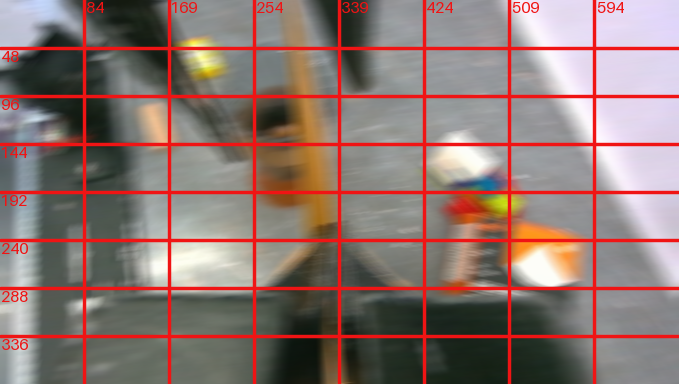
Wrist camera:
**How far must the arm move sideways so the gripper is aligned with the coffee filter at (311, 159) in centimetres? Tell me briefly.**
My estimate is 0.8 centimeters to the left.

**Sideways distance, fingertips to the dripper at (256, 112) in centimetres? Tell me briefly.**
About 8.3 centimeters to the left.

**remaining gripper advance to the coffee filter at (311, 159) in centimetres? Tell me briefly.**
Around 1.3 centimeters to go.

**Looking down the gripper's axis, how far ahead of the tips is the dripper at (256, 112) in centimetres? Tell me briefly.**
It's 21.2 centimeters.

